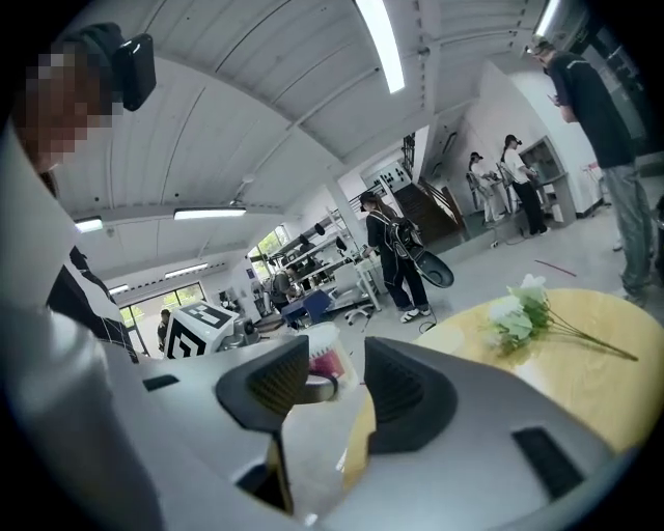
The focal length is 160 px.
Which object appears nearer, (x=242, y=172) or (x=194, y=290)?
(x=242, y=172)

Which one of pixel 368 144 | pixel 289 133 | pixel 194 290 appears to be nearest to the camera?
pixel 289 133

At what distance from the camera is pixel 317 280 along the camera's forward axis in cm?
346.5

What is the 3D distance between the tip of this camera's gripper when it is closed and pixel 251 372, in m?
0.062

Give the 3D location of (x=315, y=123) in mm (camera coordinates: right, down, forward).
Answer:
(-306, -1957, 1768)

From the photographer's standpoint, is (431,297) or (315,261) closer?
(431,297)

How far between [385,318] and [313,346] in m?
2.165

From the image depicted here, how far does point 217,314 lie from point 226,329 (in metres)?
0.031

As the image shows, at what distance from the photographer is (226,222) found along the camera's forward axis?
116.03 inches

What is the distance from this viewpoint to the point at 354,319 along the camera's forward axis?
8.163 feet

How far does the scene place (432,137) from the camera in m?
2.723

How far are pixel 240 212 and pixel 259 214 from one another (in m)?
0.860

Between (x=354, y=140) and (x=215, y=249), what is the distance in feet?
13.892

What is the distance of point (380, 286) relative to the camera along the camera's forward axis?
10.017 ft

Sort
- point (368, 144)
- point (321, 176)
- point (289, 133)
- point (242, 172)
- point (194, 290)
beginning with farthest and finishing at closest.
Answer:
1. point (194, 290)
2. point (321, 176)
3. point (368, 144)
4. point (242, 172)
5. point (289, 133)

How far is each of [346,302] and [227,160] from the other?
2.808m

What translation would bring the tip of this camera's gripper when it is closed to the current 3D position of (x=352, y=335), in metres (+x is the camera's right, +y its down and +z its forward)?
(0.206, 0.940, 1.919)

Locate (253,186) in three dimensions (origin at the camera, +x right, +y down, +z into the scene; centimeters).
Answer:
(-150.2, -137.5, 244.6)

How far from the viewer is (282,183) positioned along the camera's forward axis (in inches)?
110.58

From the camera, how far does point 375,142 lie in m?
2.567

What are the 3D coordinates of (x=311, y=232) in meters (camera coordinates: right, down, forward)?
(-0.510, -0.595, 3.033)

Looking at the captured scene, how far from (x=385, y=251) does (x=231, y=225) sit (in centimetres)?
342.2

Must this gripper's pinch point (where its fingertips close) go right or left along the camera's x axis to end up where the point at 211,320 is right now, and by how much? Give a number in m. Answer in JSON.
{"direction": "left", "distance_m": 0.144}

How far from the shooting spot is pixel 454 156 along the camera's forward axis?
3.425 metres

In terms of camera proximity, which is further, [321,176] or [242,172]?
[321,176]

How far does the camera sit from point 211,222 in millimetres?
2617

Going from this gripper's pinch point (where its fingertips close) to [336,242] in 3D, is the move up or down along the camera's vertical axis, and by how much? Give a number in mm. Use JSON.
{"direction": "up", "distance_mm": 423}
